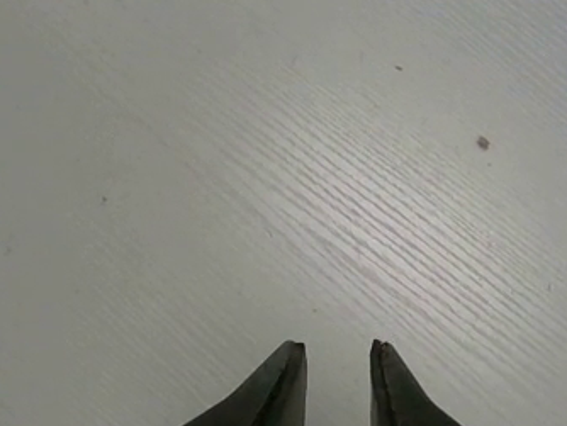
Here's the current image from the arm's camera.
Operator: What's the camera's distance to pixel 386,319? Reply in plain English.
Robot: Its depth is about 30.9 cm.
Operator: How far is pixel 80,165 from where the picture was taken? Reply in plain English.
Robot: Pixel 80,165 sits about 34.8 cm away.
Operator: Say the depth of pixel 540,260. Reply in plain English.
Robot: The depth is 30.3 cm.
